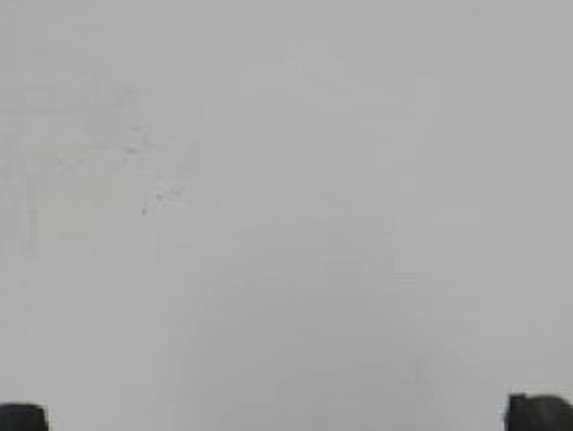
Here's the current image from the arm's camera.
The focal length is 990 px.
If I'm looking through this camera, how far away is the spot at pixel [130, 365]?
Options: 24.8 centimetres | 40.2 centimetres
40.2 centimetres
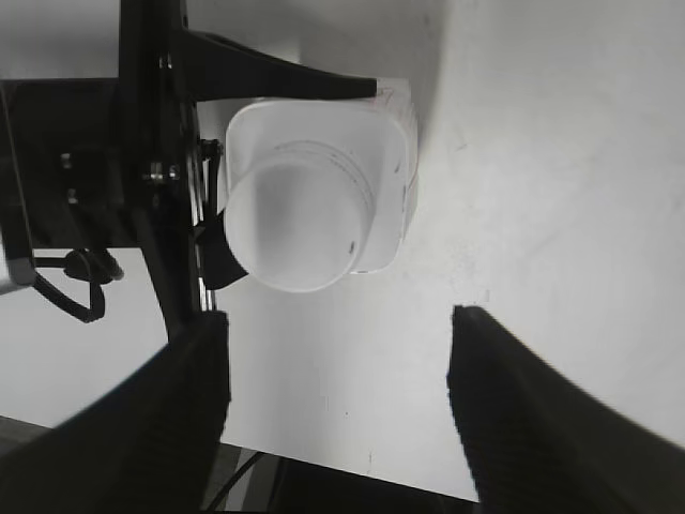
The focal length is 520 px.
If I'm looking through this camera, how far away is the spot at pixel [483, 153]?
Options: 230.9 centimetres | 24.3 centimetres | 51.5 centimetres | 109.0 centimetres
24.3 centimetres
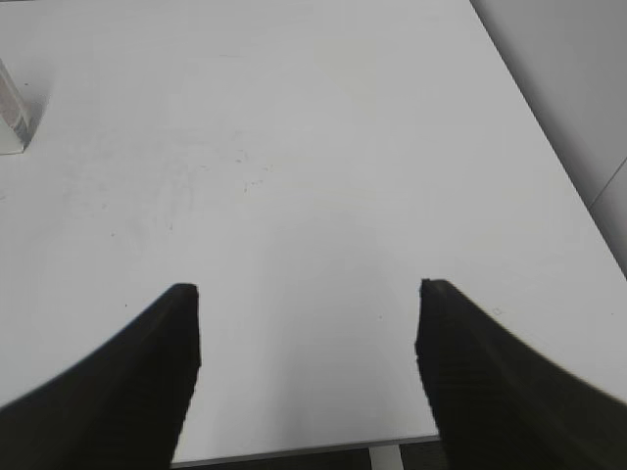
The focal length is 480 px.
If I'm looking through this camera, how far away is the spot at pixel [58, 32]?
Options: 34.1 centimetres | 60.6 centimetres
60.6 centimetres
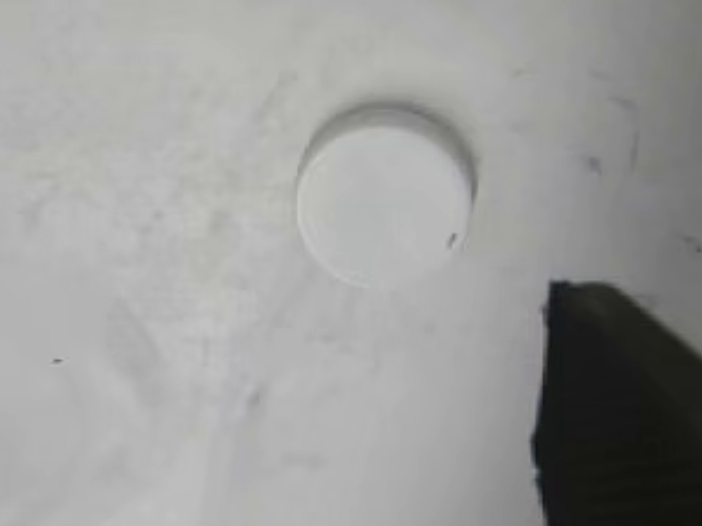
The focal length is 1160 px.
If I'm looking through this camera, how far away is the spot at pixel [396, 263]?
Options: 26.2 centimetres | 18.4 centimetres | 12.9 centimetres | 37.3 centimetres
26.2 centimetres
